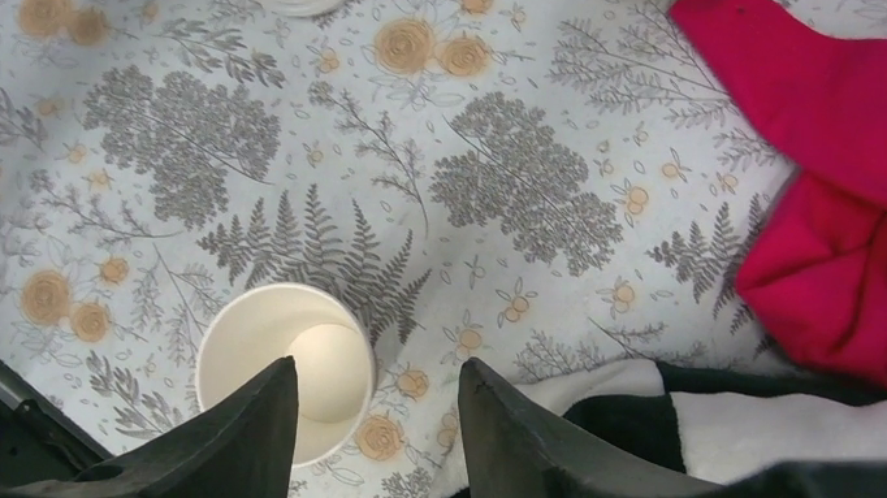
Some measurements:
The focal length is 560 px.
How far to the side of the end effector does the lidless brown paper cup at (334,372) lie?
Left 3 centimeters.
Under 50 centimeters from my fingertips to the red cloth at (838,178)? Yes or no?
Yes.
